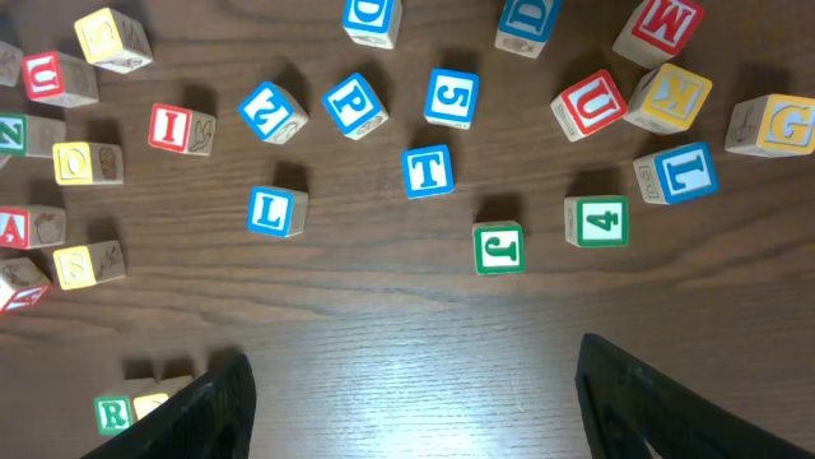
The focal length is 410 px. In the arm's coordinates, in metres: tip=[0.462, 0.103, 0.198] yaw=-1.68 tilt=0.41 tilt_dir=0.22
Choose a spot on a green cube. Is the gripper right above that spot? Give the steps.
Green cube: at (497, 236)
Where the gripper would land: (443, 264)
Gap right in the picture ~ 0.035 m
Gap up in the picture ~ 0.023 m
Picture right, in the arm's axes = (cos(yaw), sin(yaw)) = (cos(-1.68), sin(-1.68)) = (-0.109, -0.994)
Picture up, in the arm's axes = (-sin(yaw), cos(yaw)) = (0.994, -0.109)
Move = gap right * picture right + gap up * picture up = 0.035 * (-0.109, -0.994) + 0.023 * (0.994, -0.109) = (0.019, -0.037) m
Goal = tip + move = (0.462, 0.103) + (0.019, -0.037) = (0.481, 0.066) m
Length of the move = sqrt(0.019**2 + (-0.037)**2) = 0.042 m
Lined up (within 0.02 m)? 0.042 >= 0.02, so no
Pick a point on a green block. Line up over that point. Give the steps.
Green block: at (111, 407)
Where the gripper would land: (443, 264)
Gap right in the picture ~ -0.248 m
Gap up in the picture ~ -0.113 m
Picture right, in the arm's axes = (cos(yaw), sin(yaw)) = (cos(-1.68), sin(-1.68)) = (-0.109, -0.994)
Picture up, in the arm's axes = (-sin(yaw), cos(yaw)) = (0.994, -0.109)
Move = gap right * picture right + gap up * picture up = -0.248 * (-0.109, -0.994) + (-0.113) * (0.994, -0.109) = (-0.085, 0.259) m
Goal = tip + move = (0.462, 0.103) + (-0.085, 0.259) = (0.377, 0.362) m
Length of the move = sqrt((-0.085)**2 + 0.259**2) = 0.273 m
Lined up before moving (within 0.02 m)? 0.273 >= 0.02, so no
